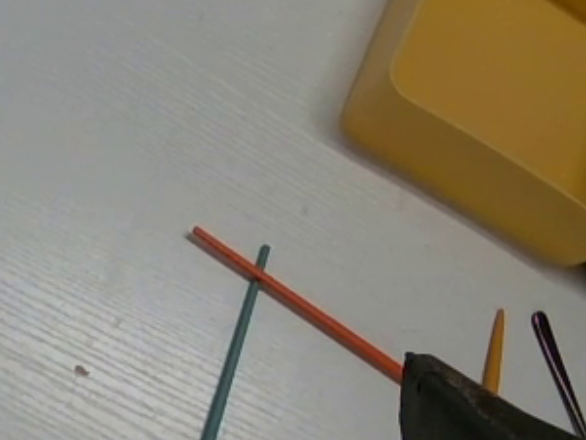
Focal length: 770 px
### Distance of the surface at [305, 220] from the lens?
Seen from the camera, the surface at [305, 220] lies at a depth of 0.43 m.

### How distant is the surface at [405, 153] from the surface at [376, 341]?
In the real scene, the surface at [376, 341] and the surface at [405, 153] are separated by 0.11 m, point to point.

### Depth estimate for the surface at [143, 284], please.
The camera depth at the surface at [143, 284] is 0.38 m.

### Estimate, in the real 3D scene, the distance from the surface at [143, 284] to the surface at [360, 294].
Taking depth into account, the surface at [143, 284] and the surface at [360, 294] are 0.12 m apart.

